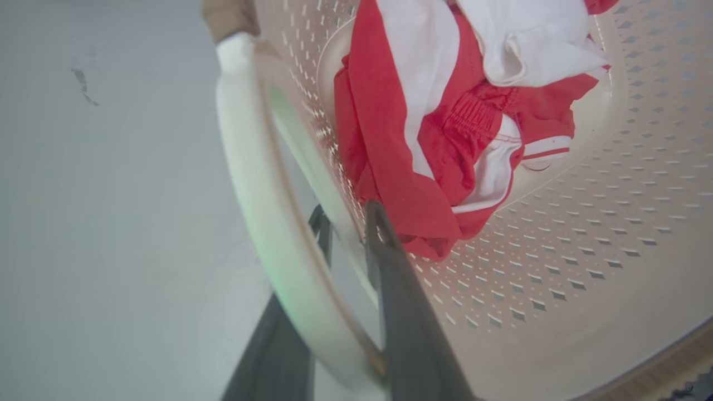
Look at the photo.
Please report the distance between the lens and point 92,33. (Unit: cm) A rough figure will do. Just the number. 25
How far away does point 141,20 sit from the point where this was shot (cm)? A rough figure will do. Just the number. 26
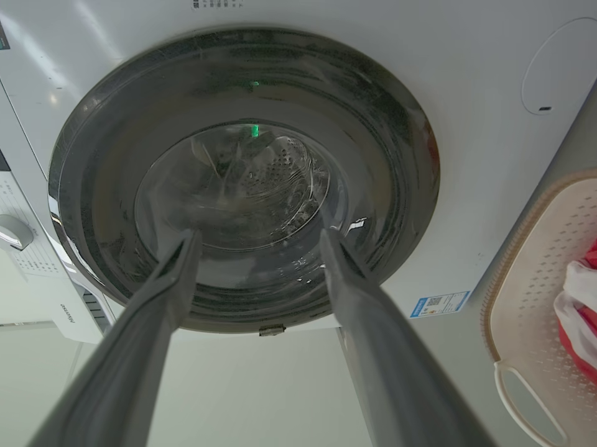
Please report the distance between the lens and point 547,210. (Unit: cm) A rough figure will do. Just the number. 38
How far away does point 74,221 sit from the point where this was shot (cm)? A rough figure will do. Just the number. 34
